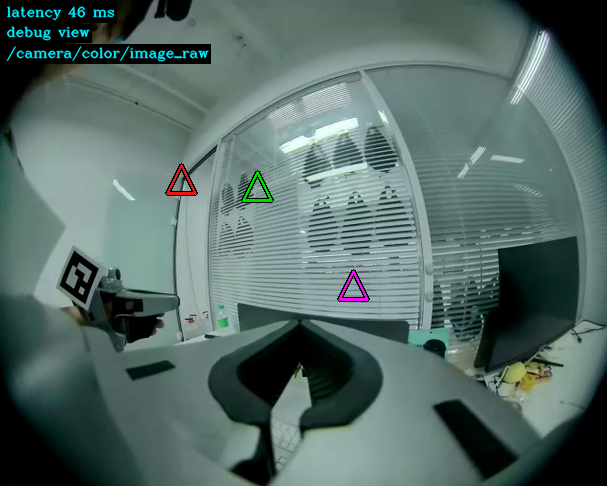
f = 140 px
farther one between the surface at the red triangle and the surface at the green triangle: the surface at the red triangle
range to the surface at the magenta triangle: 53.2 centimetres
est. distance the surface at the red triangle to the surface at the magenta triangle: 217.7 centimetres
